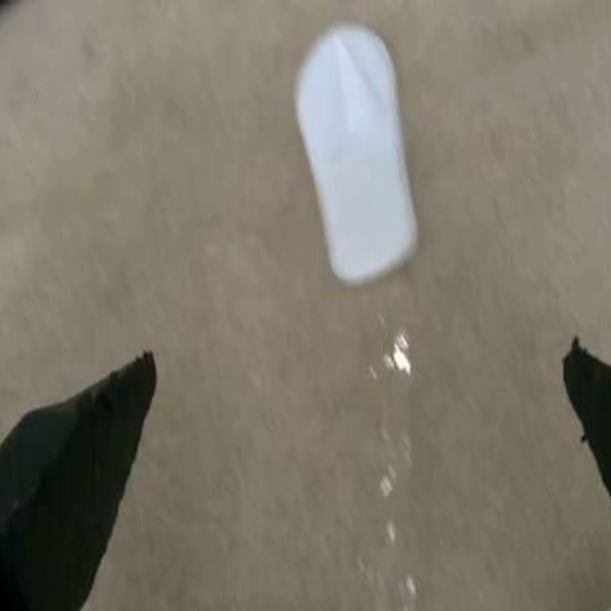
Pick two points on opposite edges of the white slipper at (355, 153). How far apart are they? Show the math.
Actual span: about 10.2 cm
Endpoints: (309, 160), (402, 147)
Span in pixels = sqrt((402 - 309)^2 + (160 - 147)^2) = 94 px
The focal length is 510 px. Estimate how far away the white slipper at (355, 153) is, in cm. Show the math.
Distance from the camera = focal length * actual span / span in pixels = 510 * 10.2 / 94 = 55.3 cm
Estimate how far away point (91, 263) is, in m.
0.62
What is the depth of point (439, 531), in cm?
38.0
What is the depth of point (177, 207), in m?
0.60
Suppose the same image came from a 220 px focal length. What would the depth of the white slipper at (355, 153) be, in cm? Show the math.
Distance from the camera = focal length * actual span / span in pixels = 220 * 10.2 / 94 = 23.9 cm
